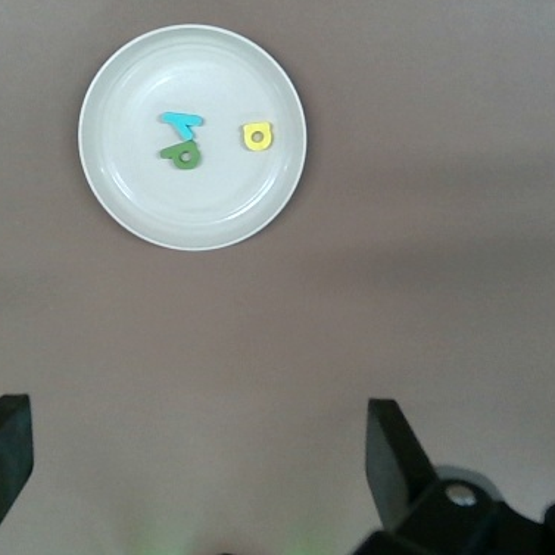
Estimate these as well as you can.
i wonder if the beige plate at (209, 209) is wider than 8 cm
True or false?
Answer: True.
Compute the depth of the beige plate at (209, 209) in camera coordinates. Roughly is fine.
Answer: About 53 cm.
